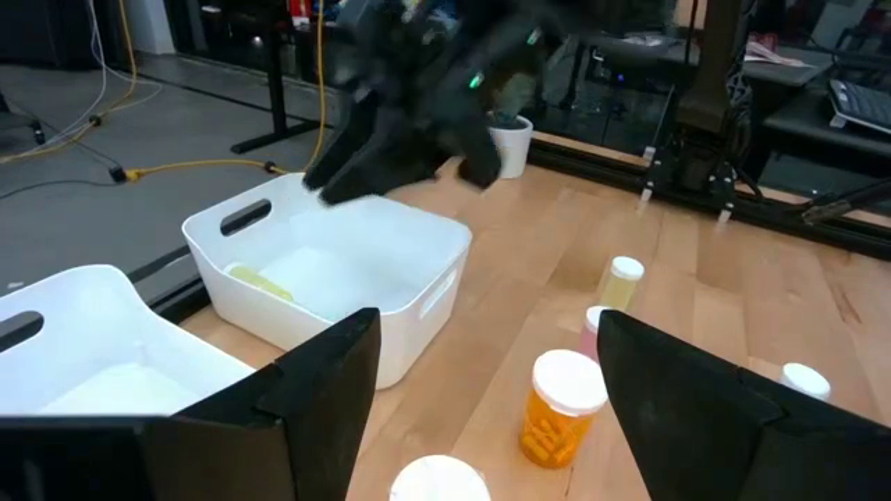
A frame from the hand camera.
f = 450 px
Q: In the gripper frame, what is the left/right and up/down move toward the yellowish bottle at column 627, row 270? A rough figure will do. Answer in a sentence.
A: To center the yellowish bottle at column 627, row 270 on the tool axis, the gripper moves 0.14 m to the right and 0.09 m down.
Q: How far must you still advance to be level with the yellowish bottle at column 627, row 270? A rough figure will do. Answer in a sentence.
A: The fingertips would come level with the yellowish bottle at column 627, row 270 after a forward move of 0.26 m.
